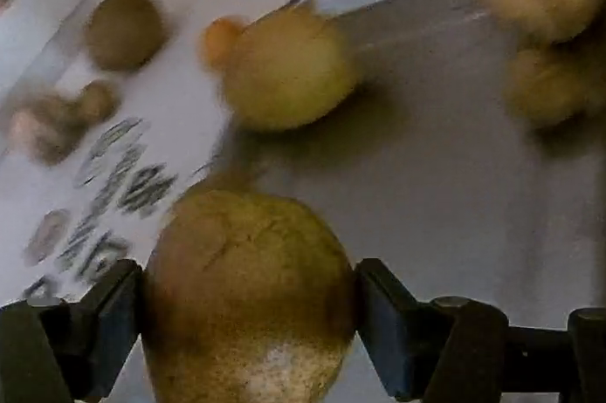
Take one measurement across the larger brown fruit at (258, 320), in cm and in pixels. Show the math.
True span ~ 4.1 cm
Edge pixels: (144, 316), (355, 325)
Span in the image = sqrt((355 - 144)**2 + (325 - 316)**2) = 211 px
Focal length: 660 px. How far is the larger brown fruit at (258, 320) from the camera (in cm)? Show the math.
Distance = focal length * true span / span in the image = 660 * 4.1 / 211 = 12.8 cm
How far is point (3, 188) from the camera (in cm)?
48.4
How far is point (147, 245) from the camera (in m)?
0.337
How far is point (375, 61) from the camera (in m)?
0.315
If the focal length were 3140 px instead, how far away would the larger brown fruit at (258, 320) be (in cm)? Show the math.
Distance = focal length * true span / span in the image = 3140 * 4.1 / 211 = 61.0 cm
